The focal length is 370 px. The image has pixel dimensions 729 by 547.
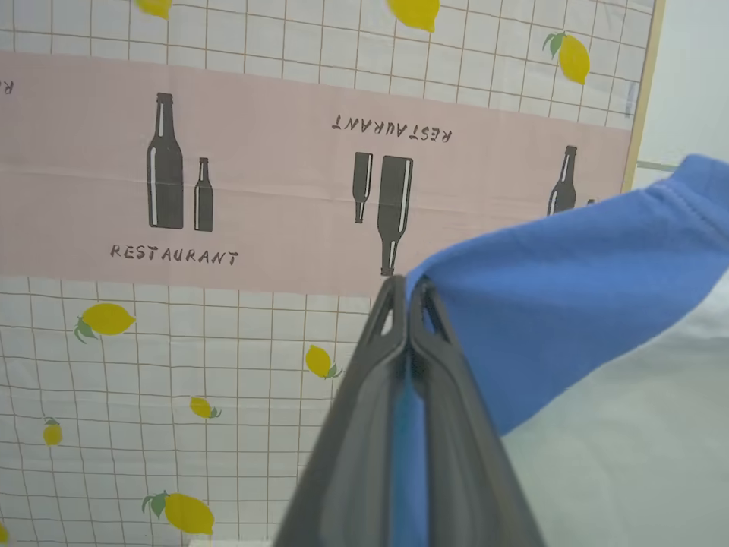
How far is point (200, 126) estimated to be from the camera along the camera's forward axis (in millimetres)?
502

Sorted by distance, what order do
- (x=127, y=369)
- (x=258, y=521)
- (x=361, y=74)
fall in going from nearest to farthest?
(x=361, y=74), (x=127, y=369), (x=258, y=521)

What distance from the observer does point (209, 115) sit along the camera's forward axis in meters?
0.500

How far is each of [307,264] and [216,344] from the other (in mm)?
183

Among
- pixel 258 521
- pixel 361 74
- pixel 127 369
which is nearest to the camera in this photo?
pixel 361 74

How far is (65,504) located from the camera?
628mm

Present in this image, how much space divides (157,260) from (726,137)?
1.077 metres

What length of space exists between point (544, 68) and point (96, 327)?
74.6 centimetres

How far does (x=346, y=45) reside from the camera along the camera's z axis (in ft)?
1.602

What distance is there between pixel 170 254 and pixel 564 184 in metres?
0.588

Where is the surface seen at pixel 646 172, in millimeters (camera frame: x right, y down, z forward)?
(556, -200, 682)

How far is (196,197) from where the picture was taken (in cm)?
52.3

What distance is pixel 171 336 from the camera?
56.8 centimetres

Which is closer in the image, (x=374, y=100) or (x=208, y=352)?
(x=374, y=100)

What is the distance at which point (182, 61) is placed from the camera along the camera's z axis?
0.482 meters

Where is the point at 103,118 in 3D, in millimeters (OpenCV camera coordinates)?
(-338, -202, 494)

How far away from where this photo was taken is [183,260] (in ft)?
1.780

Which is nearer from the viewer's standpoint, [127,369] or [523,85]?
[523,85]

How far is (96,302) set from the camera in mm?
550

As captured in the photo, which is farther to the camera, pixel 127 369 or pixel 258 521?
pixel 258 521

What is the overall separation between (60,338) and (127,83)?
37.0 centimetres

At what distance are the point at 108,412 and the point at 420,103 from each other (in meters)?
0.652

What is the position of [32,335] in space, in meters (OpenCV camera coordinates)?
(-0.475, 0.089, 0.556)
